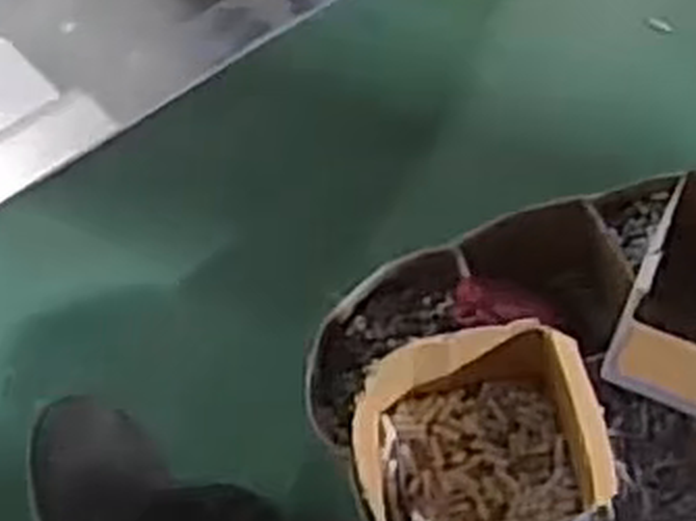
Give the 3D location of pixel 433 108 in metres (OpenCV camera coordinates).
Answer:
(0.088, -0.155, 1.203)

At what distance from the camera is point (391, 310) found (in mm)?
947

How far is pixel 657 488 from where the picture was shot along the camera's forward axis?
89.0 centimetres

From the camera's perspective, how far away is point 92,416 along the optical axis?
857 mm

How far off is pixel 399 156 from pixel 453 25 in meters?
0.15

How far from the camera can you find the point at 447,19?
1199 millimetres

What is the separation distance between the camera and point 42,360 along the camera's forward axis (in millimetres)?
1048

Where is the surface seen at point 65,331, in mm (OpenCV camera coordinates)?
(-237, 59, 1053)

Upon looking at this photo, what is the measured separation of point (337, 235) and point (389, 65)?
182 mm

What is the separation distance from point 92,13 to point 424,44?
80.0 cm

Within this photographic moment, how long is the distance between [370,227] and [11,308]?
34.4 centimetres

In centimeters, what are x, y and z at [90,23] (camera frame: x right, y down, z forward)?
(-8.9, -8.3, 42.6)

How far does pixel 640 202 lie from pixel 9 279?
1.764 feet

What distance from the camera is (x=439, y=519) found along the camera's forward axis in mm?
823

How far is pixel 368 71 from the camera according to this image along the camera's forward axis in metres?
1.19

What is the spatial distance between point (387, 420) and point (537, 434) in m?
0.11

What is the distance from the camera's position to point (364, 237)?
1.19 metres

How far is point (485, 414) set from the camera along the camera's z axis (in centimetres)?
84.7
